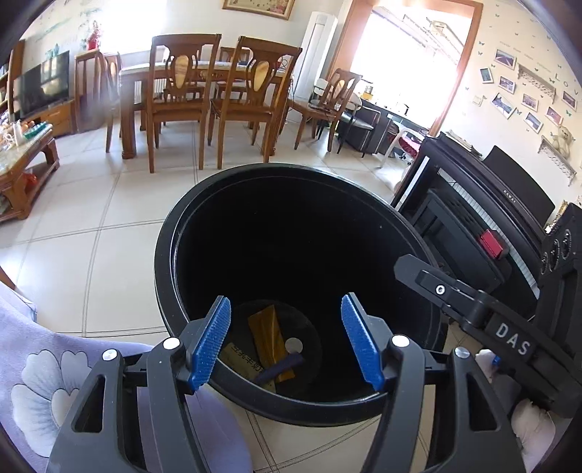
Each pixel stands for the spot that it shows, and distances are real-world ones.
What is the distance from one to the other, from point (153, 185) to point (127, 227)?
41.1cm

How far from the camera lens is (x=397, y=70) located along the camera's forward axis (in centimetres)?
274.0

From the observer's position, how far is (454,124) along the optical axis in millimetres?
1191

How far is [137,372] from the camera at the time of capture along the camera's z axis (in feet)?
0.193

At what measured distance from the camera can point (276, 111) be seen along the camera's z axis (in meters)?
1.480

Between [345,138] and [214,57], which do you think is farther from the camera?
[345,138]

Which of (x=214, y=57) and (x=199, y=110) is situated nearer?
(x=214, y=57)

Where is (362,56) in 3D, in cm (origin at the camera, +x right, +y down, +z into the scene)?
(121.8, -296.3, 250.5)

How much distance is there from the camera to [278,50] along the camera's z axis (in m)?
1.027

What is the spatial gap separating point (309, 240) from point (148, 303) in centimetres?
77.9

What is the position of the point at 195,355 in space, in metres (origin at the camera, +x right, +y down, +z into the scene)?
(-0.033, 0.041, 0.070)

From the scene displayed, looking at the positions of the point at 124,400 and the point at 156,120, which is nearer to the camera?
the point at 124,400

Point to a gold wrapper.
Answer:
[271, 338]

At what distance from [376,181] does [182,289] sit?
238.9cm

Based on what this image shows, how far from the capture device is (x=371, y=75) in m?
2.784

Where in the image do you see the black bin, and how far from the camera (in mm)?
(291, 175), 273 mm

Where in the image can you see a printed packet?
[242,362]

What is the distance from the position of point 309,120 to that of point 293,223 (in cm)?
302.3

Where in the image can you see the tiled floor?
(91, 255)

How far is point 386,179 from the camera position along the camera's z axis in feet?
7.671

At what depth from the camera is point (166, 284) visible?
13.1 centimetres
